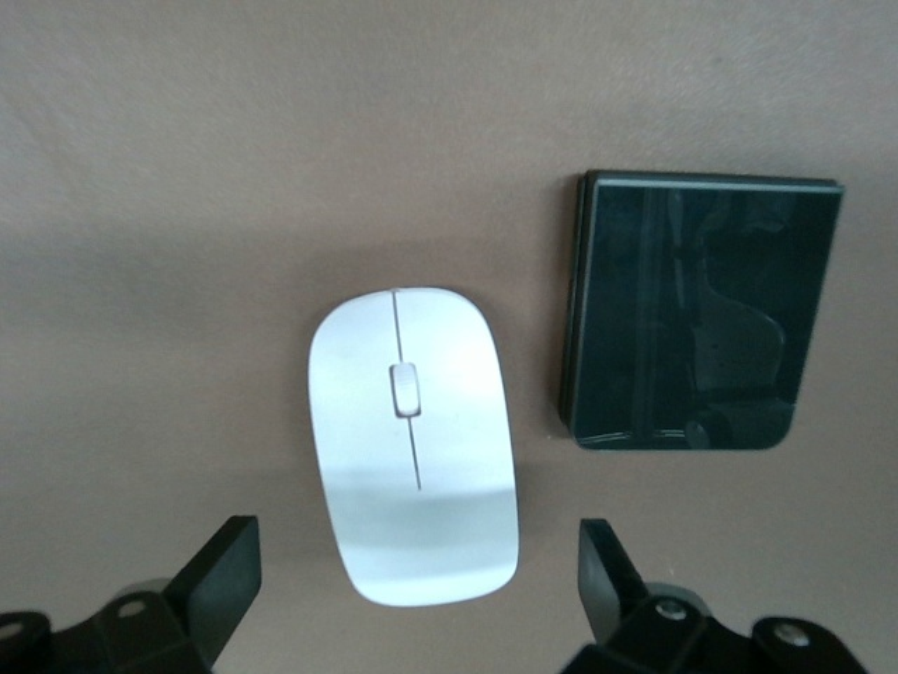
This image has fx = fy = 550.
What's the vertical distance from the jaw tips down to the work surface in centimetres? approx. 2.6cm
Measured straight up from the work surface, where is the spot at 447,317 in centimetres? approx. 1.7cm
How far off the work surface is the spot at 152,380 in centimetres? approx. 0.0cm
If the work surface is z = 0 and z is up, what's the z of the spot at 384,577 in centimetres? approx. 1.9cm
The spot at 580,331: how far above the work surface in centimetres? approx. 1.5cm
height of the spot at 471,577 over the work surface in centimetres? approx. 2.0cm
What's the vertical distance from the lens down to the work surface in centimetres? approx. 16.6cm
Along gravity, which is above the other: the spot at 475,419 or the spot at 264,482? the spot at 475,419
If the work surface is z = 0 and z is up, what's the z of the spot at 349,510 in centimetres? approx. 2.3cm
